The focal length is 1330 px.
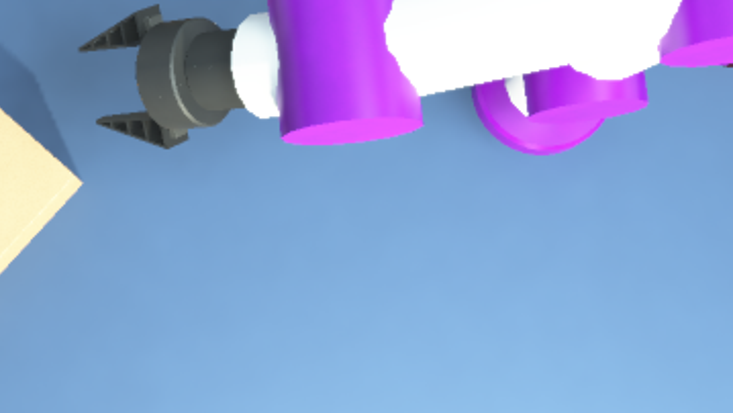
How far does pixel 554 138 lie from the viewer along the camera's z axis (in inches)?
48.68

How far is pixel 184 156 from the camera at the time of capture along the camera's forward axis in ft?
4.075

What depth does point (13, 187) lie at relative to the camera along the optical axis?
3.845 feet

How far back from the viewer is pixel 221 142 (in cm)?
124.6

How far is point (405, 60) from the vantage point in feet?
2.930

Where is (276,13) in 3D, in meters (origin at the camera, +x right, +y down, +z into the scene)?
(-0.062, -0.132, 0.907)

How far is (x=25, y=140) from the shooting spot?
1177 millimetres

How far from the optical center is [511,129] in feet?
4.049

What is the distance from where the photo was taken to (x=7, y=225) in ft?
3.831

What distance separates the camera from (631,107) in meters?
1.110
